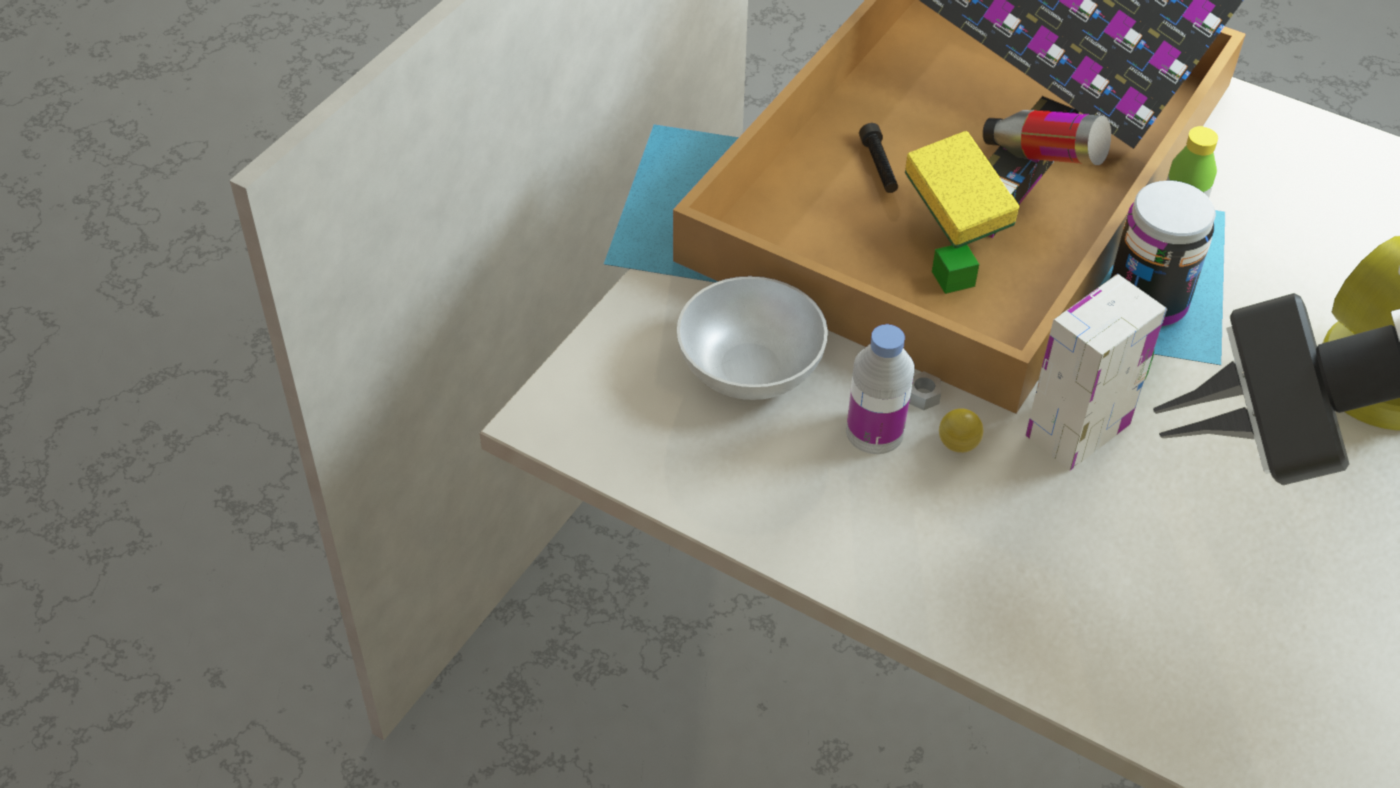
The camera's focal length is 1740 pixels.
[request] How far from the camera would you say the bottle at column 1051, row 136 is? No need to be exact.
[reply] 184 cm
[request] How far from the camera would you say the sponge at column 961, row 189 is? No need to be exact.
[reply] 181 cm
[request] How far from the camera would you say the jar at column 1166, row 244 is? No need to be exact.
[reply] 171 cm
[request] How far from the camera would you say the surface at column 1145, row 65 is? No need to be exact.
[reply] 189 cm
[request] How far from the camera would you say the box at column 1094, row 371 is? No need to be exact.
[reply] 156 cm
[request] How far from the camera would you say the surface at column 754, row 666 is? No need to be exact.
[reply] 246 cm
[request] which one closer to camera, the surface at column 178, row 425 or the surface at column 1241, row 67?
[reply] the surface at column 178, row 425
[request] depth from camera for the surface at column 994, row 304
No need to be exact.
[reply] 181 cm
